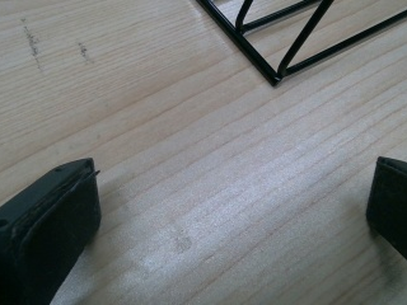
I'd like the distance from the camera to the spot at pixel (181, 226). 97 mm
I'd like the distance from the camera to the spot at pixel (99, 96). 122 mm
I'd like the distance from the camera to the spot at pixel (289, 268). 90 mm
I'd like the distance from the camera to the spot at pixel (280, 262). 91 mm
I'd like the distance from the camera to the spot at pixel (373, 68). 127 mm
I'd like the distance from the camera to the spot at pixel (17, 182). 105 mm
